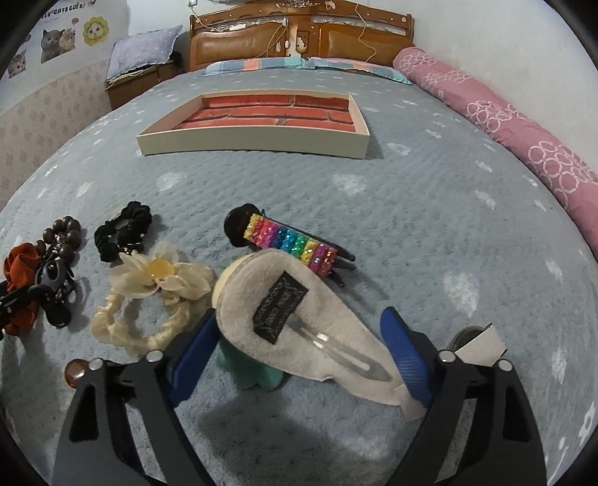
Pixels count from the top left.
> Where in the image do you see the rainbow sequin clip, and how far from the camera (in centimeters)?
<291, 242>, 13.0 centimetres
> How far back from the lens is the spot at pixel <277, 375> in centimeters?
10.4
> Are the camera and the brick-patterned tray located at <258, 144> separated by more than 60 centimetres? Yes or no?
No
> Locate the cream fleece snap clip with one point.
<299, 318>
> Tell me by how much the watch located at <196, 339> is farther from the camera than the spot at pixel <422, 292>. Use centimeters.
Not in the image
